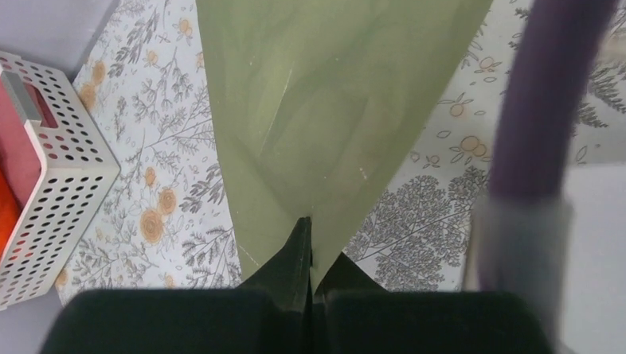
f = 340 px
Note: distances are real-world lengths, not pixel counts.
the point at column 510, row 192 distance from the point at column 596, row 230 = 4.8 centimeters
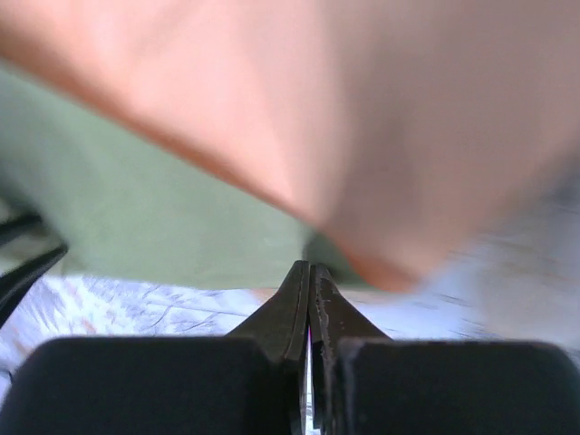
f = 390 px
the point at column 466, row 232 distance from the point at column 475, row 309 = 3.0 centimeters
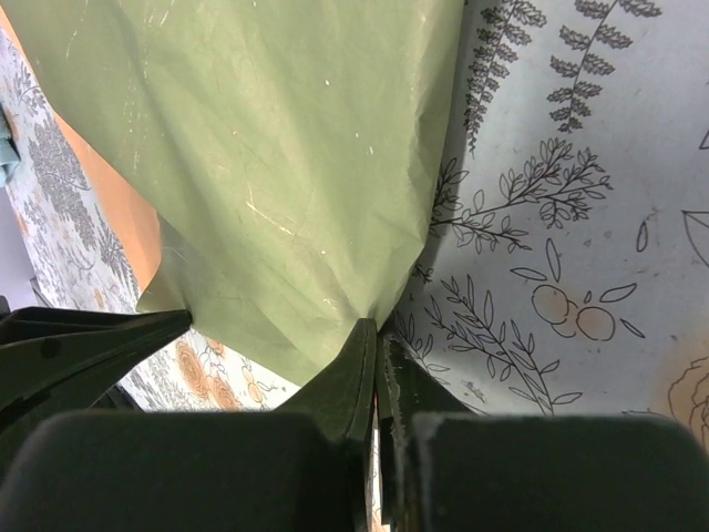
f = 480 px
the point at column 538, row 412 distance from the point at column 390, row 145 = 7.8 centimeters
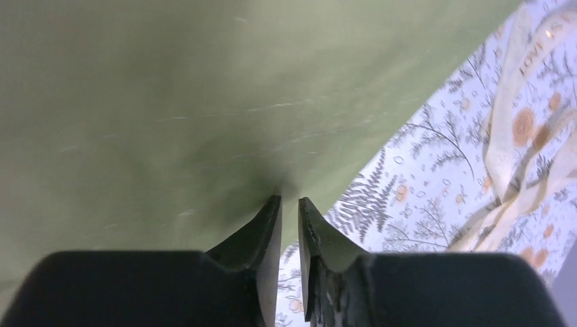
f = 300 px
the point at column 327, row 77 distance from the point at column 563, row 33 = 27.6 centimeters
